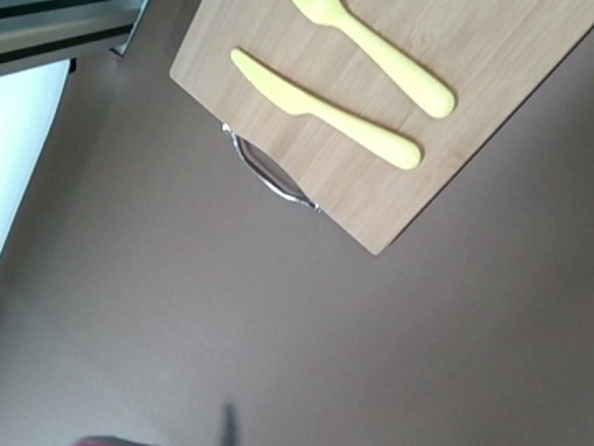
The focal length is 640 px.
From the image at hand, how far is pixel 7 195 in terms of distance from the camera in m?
0.738

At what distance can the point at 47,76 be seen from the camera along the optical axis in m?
0.643

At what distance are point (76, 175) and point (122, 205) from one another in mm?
62

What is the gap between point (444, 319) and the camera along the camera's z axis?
546mm

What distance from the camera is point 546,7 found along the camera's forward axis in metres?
0.424

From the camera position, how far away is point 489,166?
485mm

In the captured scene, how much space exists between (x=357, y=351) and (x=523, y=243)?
19.0 cm

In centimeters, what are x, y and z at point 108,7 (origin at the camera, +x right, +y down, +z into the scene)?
(-15.5, -17.5, 53.7)

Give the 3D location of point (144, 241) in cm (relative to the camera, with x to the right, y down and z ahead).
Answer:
(-16.0, 2.1, 67.0)

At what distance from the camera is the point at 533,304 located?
0.506 meters

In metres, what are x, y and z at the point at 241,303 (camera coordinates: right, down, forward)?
(-0.056, 0.082, 0.641)

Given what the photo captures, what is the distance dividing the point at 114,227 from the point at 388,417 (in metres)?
0.346

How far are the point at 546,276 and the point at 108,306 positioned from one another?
48.1 cm

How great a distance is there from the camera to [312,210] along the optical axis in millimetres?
564

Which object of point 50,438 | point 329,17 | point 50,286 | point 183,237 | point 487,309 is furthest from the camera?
point 50,438

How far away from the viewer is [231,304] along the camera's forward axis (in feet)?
2.123

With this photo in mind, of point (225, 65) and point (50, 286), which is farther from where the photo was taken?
point (50, 286)

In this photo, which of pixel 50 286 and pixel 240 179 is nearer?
pixel 240 179

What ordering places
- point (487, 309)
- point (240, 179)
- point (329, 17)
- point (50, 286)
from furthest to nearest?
point (50, 286)
point (240, 179)
point (487, 309)
point (329, 17)

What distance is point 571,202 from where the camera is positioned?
1.532 ft

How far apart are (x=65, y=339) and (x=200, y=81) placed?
0.416 m

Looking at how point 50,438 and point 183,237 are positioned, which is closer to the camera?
point 183,237

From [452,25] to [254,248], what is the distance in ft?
0.875
